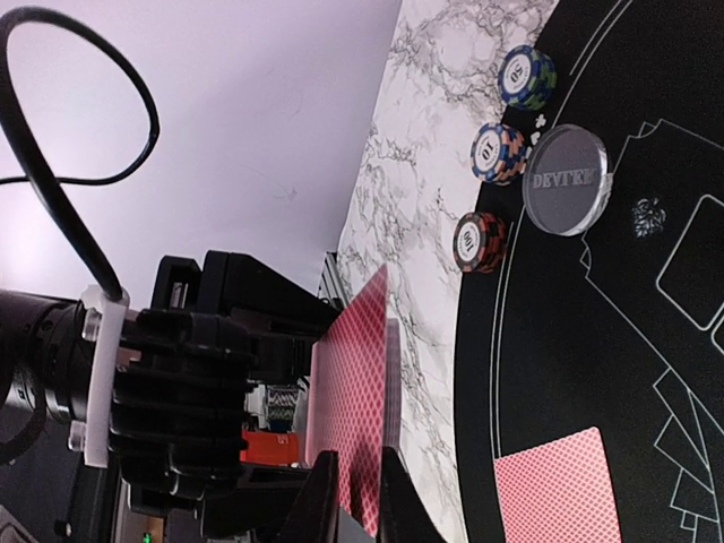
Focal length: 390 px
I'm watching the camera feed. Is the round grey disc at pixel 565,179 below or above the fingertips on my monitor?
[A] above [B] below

[A]

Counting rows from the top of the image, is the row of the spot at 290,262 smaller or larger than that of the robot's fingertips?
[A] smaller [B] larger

[A]

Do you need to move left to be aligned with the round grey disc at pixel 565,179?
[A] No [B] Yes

[A]

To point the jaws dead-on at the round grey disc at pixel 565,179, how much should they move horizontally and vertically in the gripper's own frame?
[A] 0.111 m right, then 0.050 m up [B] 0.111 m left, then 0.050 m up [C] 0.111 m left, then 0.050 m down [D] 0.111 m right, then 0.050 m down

[A]

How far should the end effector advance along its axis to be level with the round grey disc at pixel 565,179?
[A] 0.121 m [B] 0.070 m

[A]

